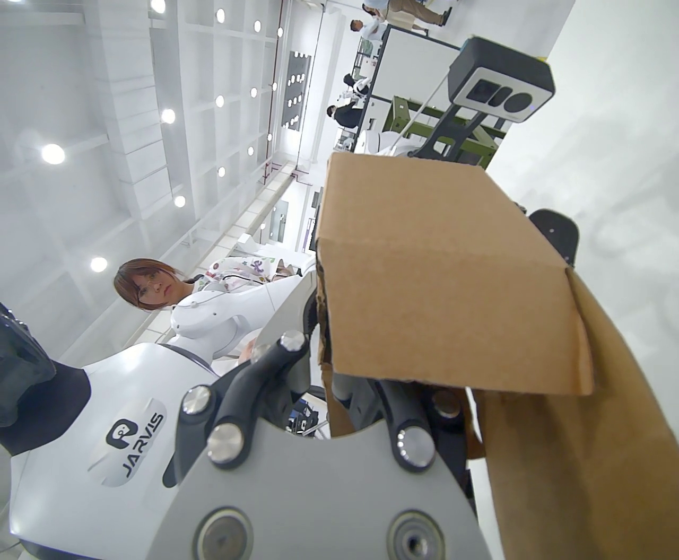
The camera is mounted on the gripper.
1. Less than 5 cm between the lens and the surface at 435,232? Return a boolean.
false
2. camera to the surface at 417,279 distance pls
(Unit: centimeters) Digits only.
7.1
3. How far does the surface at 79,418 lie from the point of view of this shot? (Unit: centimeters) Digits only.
28.8
